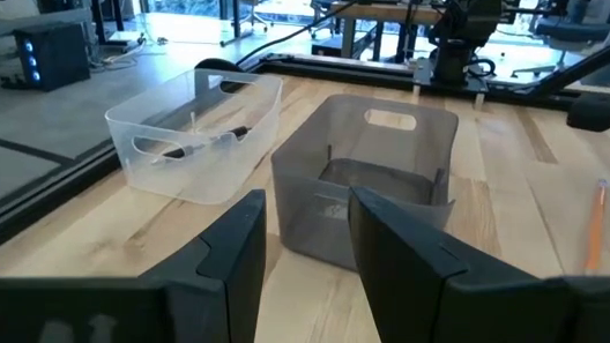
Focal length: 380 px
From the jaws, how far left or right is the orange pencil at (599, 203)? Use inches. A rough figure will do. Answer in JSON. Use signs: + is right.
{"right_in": 13}
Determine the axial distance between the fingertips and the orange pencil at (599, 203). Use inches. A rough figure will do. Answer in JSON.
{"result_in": 10}
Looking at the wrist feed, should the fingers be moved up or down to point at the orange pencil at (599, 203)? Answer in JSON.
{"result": "down"}
